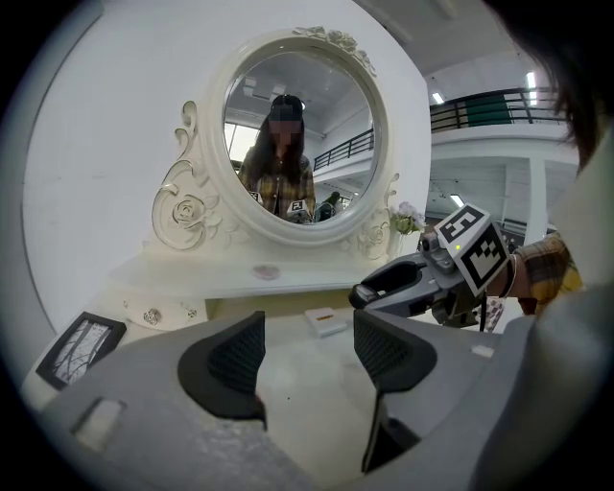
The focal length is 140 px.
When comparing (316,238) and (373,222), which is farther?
(373,222)

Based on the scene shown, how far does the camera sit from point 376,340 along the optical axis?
6.3cm

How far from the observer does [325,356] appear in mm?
201

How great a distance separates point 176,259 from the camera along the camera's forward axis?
23.3 cm

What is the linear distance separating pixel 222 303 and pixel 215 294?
0.13 metres

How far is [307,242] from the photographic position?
34.8 cm

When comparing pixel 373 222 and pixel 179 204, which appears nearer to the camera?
pixel 179 204

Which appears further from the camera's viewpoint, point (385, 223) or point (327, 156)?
point (327, 156)

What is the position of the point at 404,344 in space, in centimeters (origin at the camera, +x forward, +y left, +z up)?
(4.4, -3.8, -4.2)

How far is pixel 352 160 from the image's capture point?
3778 millimetres

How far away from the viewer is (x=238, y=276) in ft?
0.76

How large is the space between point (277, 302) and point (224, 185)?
0.932ft

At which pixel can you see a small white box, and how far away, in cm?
(325, 319), 27.9 cm

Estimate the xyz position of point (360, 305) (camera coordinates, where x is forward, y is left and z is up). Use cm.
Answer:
(18.2, -7.0, -8.8)

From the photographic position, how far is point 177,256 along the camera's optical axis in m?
0.24

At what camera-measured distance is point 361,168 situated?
3570 mm

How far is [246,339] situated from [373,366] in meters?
0.07

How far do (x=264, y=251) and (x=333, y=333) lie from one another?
0.23 meters
